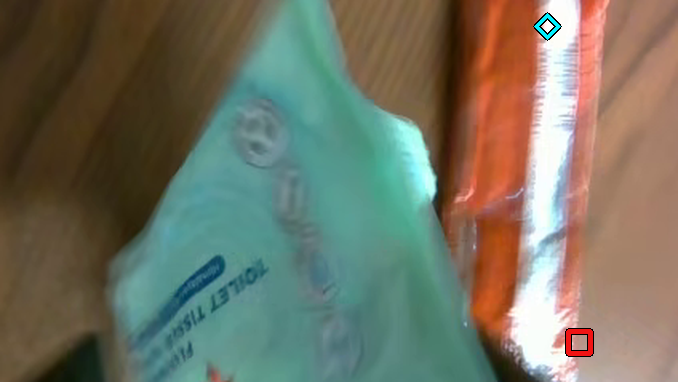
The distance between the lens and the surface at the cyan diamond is 18.4 centimeters.
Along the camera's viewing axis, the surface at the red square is 21.1 centimeters out.
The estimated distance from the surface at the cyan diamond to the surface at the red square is 11.8 centimeters.
